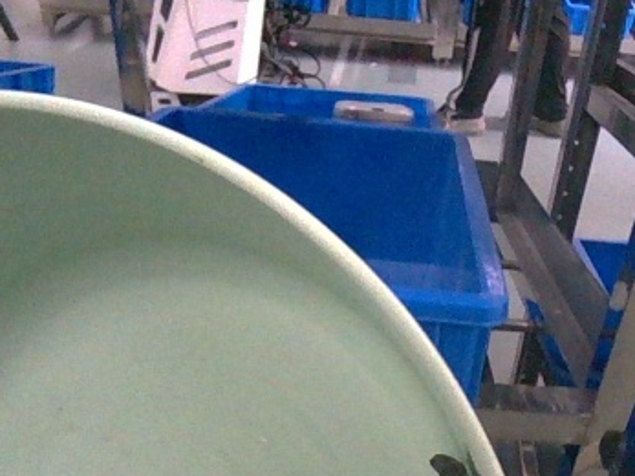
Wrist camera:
1. Tell which is farther away: point (x=522, y=66) or point (x=172, y=431).
1) point (x=172, y=431)
2) point (x=522, y=66)
2)
2. Relative to the camera, is point (x=577, y=411) farther off than point (x=70, y=297)?
1) No
2) Yes
2)
3. What is the depth value of point (x=53, y=268)?
1) 22.8 centimetres
2) 11.1 centimetres
3) 5.4 centimetres
4) 2.6 centimetres
2)
4. Distance between point (x=623, y=74) and point (x=172, y=431) please
1) 437.6 centimetres
2) 56.5 centimetres
3) 221.2 centimetres
4) 111.8 centimetres
4)
5. Tell which is farther away: point (x=623, y=74) or point (x=59, y=354).
1) point (x=59, y=354)
2) point (x=623, y=74)
2)
